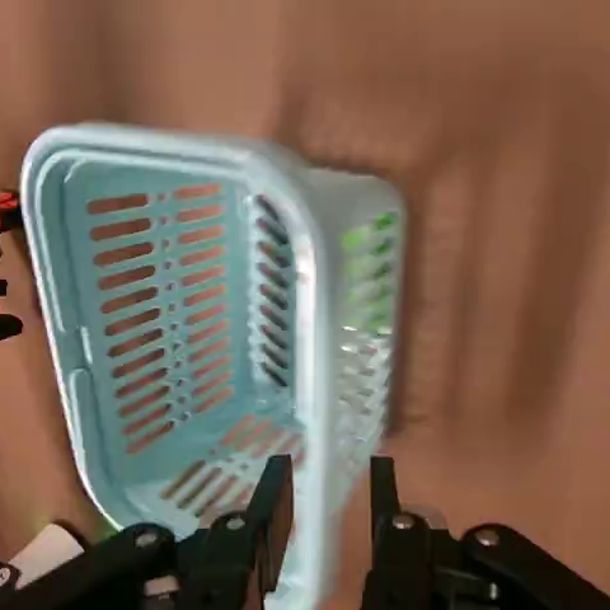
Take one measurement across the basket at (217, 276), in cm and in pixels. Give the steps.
Actual span ≈ 26.2 cm
Opposite edges: (51, 350), (388, 387)
Apparent span = √((388 - 51)² + (387 - 350)²) = 339 px
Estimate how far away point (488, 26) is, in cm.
32.2
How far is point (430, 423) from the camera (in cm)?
44.6
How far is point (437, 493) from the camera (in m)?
0.467
